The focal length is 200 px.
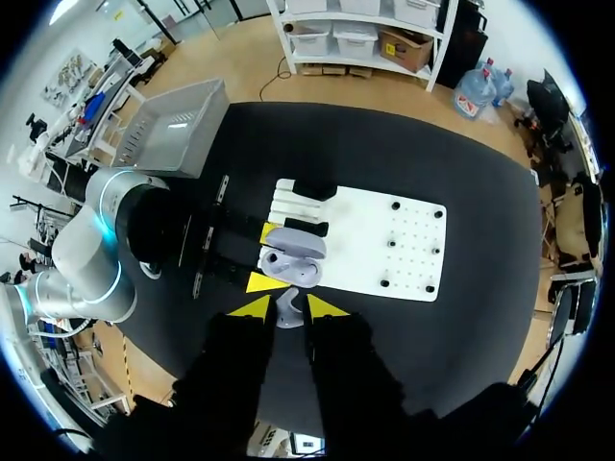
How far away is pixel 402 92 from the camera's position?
1.150 m

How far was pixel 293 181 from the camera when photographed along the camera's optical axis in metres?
0.333

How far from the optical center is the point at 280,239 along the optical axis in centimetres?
15.6

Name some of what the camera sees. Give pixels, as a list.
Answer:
- small white earbud [288,316]

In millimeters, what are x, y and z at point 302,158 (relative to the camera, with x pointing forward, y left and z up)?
(349, -11, 116)

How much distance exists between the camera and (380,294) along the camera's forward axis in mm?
272

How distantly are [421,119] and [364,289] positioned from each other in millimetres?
1392

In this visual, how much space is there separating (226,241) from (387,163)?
31.4cm

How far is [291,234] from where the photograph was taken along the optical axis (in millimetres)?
155

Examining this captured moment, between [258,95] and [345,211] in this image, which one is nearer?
[345,211]

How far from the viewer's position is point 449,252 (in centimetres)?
26.5

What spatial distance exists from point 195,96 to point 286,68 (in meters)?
1.445

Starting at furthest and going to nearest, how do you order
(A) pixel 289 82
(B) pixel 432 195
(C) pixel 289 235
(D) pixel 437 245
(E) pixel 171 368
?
(A) pixel 289 82
(E) pixel 171 368
(B) pixel 432 195
(D) pixel 437 245
(C) pixel 289 235

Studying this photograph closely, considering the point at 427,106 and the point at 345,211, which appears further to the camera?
the point at 427,106

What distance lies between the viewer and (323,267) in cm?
29.8

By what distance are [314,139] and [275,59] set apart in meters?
1.811

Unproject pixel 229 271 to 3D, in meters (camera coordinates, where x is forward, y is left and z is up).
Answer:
(0.180, 0.062, -0.044)

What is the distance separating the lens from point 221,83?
1.139 ft
